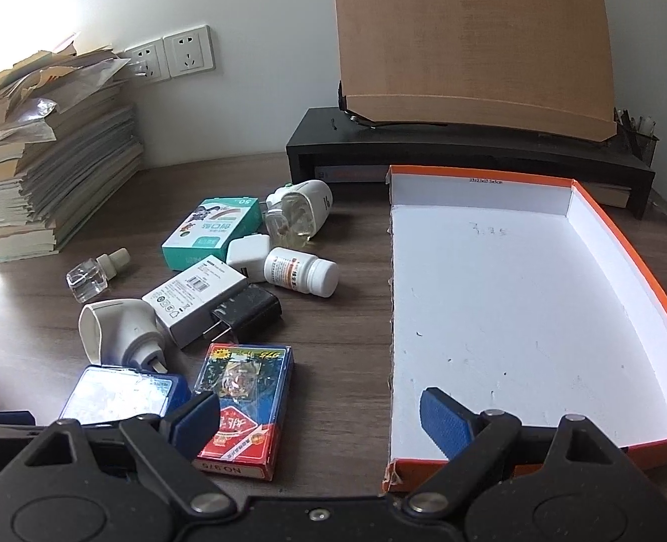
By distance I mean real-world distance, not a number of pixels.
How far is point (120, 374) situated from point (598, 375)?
33.7 cm

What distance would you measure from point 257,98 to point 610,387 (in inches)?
24.30

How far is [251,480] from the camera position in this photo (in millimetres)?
187

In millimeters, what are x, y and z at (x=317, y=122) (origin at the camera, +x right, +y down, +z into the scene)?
(-20, -202, 478)

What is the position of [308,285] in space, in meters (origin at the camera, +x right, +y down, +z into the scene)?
(-0.019, 0.011, 0.296)

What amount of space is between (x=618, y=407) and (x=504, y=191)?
0.27 meters

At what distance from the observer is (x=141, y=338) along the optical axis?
0.23m

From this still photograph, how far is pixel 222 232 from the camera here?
0.35m

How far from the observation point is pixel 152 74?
0.54m

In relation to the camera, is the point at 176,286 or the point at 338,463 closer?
the point at 338,463

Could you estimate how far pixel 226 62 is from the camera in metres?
0.54

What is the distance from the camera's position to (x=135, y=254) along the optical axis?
15.59 inches

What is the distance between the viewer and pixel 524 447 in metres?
0.08

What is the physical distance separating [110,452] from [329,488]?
0.475ft

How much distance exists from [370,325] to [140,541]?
24.9 cm

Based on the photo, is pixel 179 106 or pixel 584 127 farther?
pixel 179 106

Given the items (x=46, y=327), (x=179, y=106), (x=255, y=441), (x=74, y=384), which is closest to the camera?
(x=255, y=441)

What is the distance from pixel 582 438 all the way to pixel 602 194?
48.2 cm

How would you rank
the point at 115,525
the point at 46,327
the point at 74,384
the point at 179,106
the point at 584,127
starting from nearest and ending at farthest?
the point at 115,525 → the point at 74,384 → the point at 46,327 → the point at 584,127 → the point at 179,106

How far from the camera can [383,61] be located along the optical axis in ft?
1.35

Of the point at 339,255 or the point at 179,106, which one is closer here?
the point at 339,255

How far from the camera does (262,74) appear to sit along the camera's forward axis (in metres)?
0.55

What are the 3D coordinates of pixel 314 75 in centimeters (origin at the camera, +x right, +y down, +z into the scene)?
(-2.7, -31.7, 54.7)
